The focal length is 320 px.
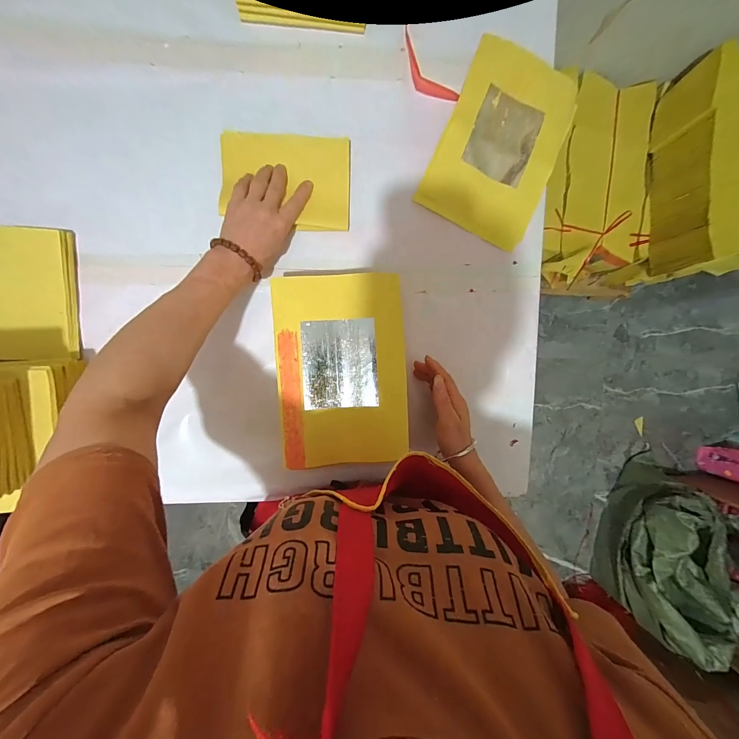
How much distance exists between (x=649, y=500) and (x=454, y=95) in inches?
61.63

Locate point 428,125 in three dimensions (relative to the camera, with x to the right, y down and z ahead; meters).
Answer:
(0.078, -0.324, 0.424)

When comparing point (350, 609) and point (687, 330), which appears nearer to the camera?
point (350, 609)

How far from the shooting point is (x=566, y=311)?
4.608ft

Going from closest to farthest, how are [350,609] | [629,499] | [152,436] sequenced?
1. [350,609]
2. [152,436]
3. [629,499]

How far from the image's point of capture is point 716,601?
47.25 inches

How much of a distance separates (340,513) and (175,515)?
1.485 m

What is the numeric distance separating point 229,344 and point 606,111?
1.225 m

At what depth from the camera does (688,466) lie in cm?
155.5

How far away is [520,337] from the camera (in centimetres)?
46.0

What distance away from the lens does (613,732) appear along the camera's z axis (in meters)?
0.143

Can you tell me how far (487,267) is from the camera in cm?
45.0

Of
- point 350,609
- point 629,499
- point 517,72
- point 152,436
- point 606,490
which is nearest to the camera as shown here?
point 350,609

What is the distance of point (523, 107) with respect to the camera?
434mm

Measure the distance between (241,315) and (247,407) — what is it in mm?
128

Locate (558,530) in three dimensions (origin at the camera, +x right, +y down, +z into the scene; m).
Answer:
(0.891, 0.759, 1.507)

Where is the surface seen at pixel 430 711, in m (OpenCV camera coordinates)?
(0.027, 0.151, 0.140)

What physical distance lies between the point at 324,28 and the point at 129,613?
24.60 inches

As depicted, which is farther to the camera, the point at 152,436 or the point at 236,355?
the point at 236,355

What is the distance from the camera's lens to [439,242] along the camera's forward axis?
44.4 centimetres

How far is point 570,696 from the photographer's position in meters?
0.152

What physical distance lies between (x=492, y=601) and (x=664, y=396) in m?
1.858

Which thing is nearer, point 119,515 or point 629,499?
point 119,515
